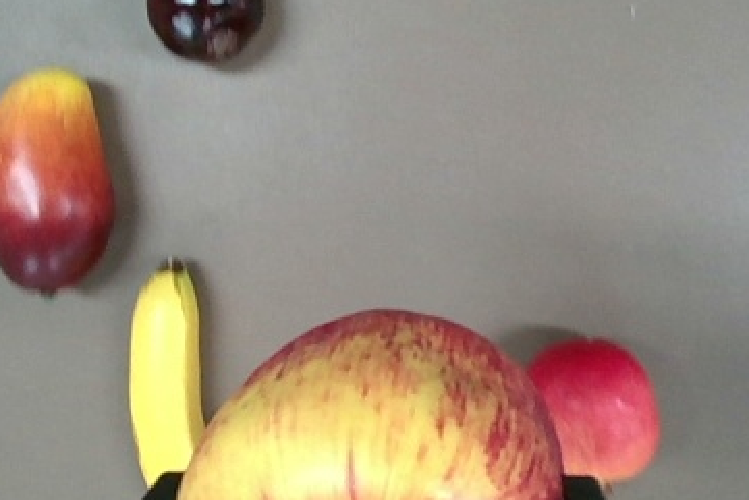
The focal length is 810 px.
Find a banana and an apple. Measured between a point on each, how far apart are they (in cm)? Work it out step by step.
Banana: pixel (164, 322), depth ≈ 43.9 cm
Apple: pixel (598, 395), depth ≈ 40.8 cm
Offset across the image ≈ 23.3 cm
Depth offset = 43.9 - 40.8 = 3.1 cm
Total distance = √(offset across the image² + depth offset²) = √(23.3² + 3.1²) = 23.5 cm
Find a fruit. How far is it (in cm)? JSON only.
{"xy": [372, 494], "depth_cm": 11.9}
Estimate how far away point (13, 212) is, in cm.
41.5
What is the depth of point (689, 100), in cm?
45.8
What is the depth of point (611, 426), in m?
0.406
